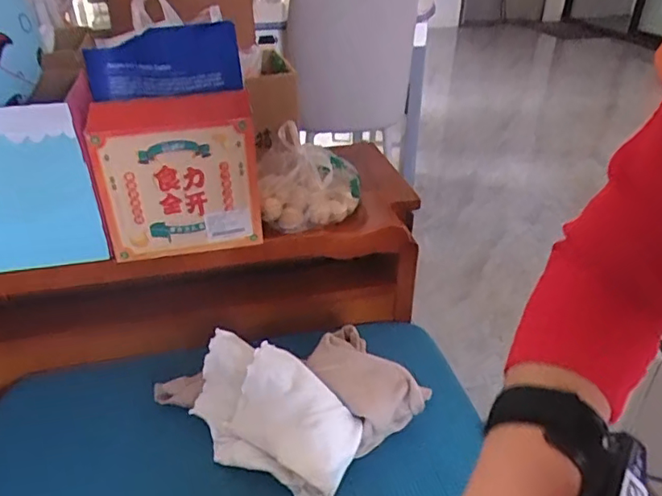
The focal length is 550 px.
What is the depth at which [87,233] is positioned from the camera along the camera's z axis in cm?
79.8

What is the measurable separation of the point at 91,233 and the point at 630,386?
713 mm

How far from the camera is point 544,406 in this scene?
31.6cm

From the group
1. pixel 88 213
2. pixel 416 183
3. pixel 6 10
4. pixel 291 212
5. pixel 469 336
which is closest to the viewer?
pixel 6 10

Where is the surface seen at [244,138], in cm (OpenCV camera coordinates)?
(-12.5, -15.8, 79.2)

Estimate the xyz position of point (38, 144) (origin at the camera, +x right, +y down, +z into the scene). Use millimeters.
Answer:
(-393, -139, 732)

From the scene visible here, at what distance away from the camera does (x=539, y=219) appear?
2.195 meters

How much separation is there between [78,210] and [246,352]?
1.037 ft

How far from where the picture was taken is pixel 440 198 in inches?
94.09

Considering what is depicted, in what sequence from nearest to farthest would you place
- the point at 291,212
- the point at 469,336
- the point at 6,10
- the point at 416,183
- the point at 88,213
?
the point at 6,10, the point at 88,213, the point at 291,212, the point at 469,336, the point at 416,183

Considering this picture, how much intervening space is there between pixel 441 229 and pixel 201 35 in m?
1.584

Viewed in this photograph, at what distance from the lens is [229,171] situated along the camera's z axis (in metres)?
0.801

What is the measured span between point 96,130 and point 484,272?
4.693 ft

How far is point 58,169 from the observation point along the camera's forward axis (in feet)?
2.462

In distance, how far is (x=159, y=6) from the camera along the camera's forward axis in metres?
0.879

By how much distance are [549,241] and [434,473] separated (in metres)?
1.476

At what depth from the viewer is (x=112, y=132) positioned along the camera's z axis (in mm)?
727

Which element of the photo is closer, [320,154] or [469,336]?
[320,154]

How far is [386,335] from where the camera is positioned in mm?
969

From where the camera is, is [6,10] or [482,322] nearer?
[6,10]

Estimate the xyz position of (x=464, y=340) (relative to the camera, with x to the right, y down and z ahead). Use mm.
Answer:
(390, 270, 1607)

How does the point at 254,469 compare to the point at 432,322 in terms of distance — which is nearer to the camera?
the point at 254,469

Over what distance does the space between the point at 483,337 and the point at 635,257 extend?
1.279 m
